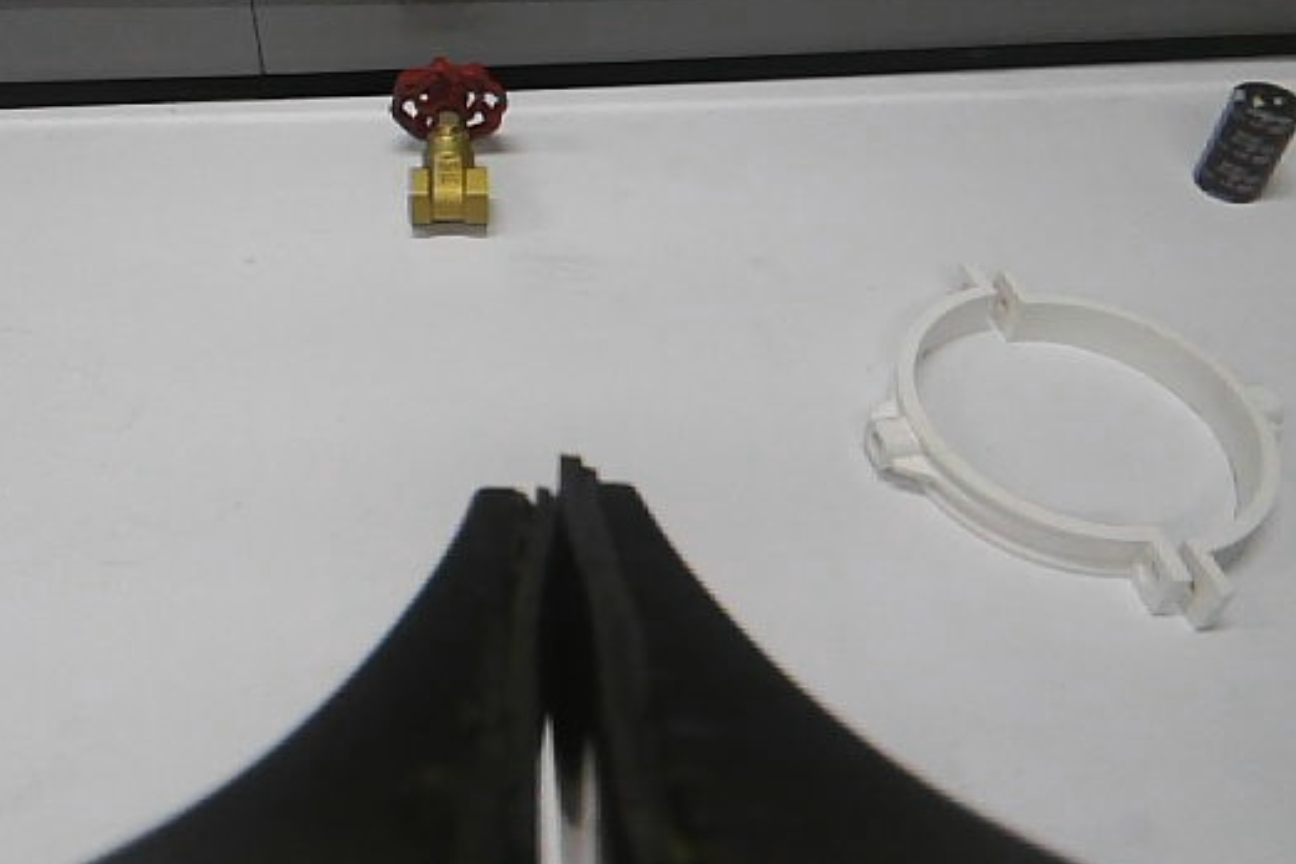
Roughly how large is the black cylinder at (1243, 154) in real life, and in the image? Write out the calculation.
Actual size ≈ 5.0 cm
Edge pixels: (1222, 197), (1277, 88)
Apparent size = √((1277 − 1222)² + (197 − 88)²) = 122 px
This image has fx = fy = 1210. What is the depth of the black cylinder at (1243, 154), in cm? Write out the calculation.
Depth = focal length × actual size / apparent size = 1210 × 5.0 / 122 = 49.6 cm
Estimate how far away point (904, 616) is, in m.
0.391
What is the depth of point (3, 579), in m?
0.392
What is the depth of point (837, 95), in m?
0.605
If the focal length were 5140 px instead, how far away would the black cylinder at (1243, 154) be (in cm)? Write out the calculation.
Depth = focal length × actual size / apparent size = 5140 × 5.0 / 122 = 210.7 cm
